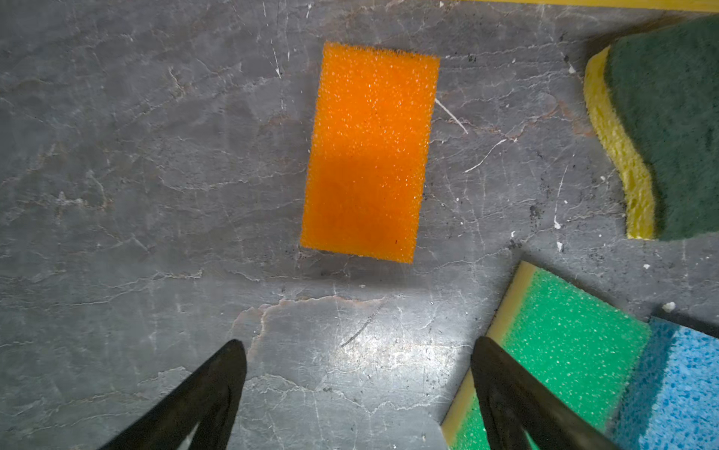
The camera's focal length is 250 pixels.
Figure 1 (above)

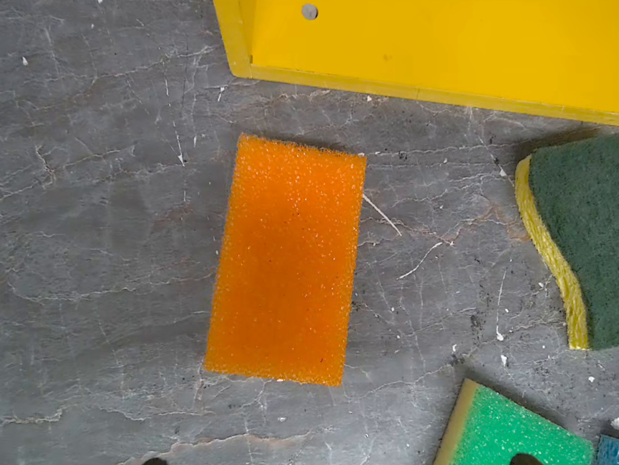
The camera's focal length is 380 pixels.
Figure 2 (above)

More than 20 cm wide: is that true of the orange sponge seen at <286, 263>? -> nope
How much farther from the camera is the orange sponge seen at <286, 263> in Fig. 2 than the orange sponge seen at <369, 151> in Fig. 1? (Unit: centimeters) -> 4.5
